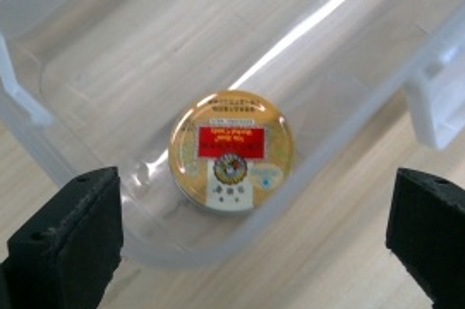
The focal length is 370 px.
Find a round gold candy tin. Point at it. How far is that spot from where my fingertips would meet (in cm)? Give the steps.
Where the fingertips would meet: at (256, 188), depth ≈ 11.2 cm
Round gold candy tin: at (232, 143), depth ≈ 20.4 cm
Ahead = object depth − fingertip depth = 20.4 − 11.2 = 9.2 cm
Right of the fingertips ≈ -0.5 cm
Down from the fingertips ≈ -1.9 cm
Straight-line distance = √(ahead² + right² + down²) = √(9.2² + (-0.5)² + (-1.9)²) = 9.4 cm
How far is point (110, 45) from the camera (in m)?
0.251
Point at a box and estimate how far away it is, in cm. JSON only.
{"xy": [90, 43], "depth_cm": 25.1}
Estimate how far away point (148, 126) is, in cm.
23.6
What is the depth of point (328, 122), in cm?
23.3
